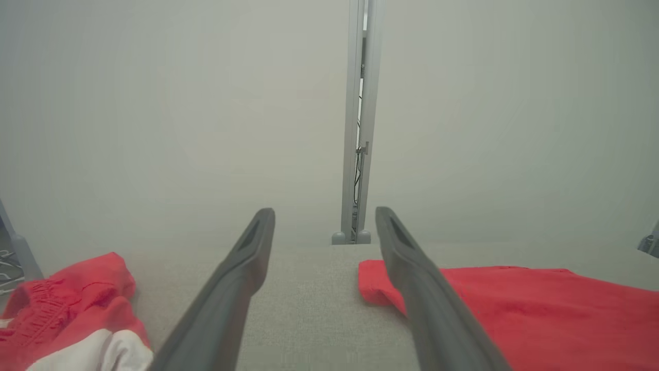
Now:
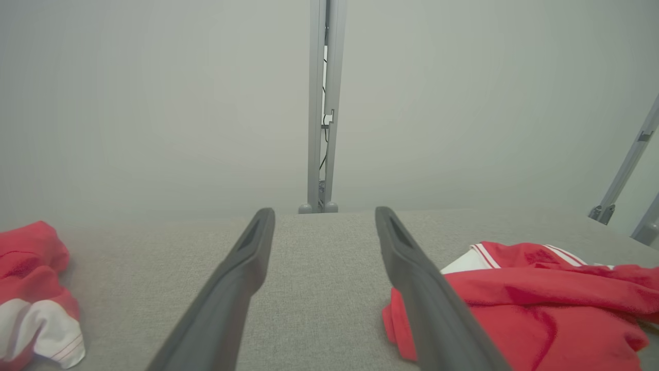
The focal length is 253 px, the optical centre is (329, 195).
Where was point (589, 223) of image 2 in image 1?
[639, 258]
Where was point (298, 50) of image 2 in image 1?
[336, 89]
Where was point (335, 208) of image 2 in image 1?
[368, 237]
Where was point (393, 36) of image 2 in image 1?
[426, 73]
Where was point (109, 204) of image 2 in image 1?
[157, 229]
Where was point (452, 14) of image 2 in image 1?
[484, 50]
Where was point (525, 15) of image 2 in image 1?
[559, 47]
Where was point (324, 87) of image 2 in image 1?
[359, 122]
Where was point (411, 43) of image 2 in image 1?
[443, 78]
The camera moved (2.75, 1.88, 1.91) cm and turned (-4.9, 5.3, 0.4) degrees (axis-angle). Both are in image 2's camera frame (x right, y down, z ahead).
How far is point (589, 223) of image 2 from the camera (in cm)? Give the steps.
Same point in image 1: (639, 258)
Lens distortion: too large to triangulate
Depth by eye: about 46.0 cm
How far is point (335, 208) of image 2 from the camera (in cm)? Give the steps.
Same point in image 1: (368, 237)
Lens distortion: small
Corrected for the turn = (368, 237) rotated by (4.9, -5.3, -0.4) degrees = (344, 215)
Parallax in x = 344 - 335 = 9 px, too small to triangulate
Depth by eye: about 73.7 cm
